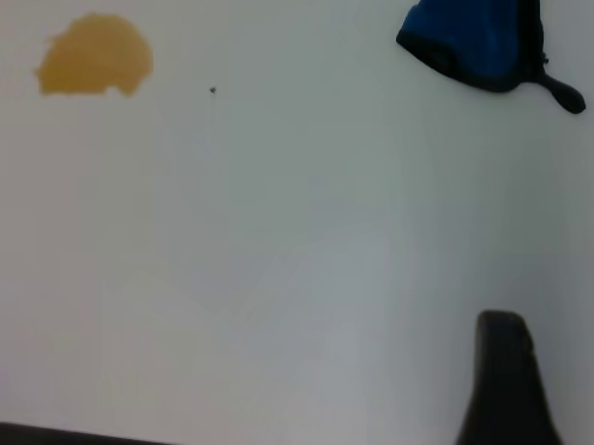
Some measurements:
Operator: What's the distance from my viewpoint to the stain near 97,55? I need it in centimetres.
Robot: ~54.7 centimetres.
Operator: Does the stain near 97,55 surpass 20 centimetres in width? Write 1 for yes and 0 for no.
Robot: 0
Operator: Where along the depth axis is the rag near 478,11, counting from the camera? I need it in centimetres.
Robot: ~51.9 centimetres.
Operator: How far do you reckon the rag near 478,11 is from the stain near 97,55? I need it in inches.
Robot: ~11.1 inches.
